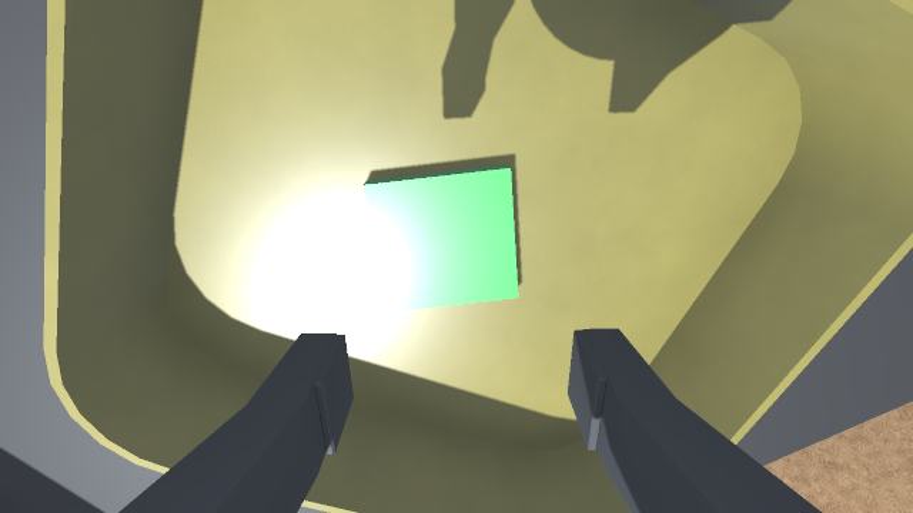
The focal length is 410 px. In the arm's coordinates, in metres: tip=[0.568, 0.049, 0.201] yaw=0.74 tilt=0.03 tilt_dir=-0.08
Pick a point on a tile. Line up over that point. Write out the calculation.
Tile: pixel (444, 237)
Going straight down, the gripper lands at: (452, 228)
Error right in the image ≈ -0.004 m
Error up in the image ≈ -0.004 m
Image right, in the arm's axes = (cos(yaw), sin(yaw)) = (cos(0.74), sin(0.74)) = (0.738, 0.674)
Image up, in the arm's axes = (-sin(yaw), cos(yaw)) = (-0.674, 0.738)
Move = error right * image right + error up * image up = -0.004 * (0.738, 0.674) + (-0.004) * (-0.674, 0.738) = (0.000, -0.006) m
Goal = tip + move = (0.568, 0.049) + (0.000, -0.006) = (0.568, 0.043) m
Distance to move = sqrt(0.000^2 + (-0.006)^2) = 0.006 m
Lined up before moving (within 0.02 m)? 0.006 < 0.02, so yes
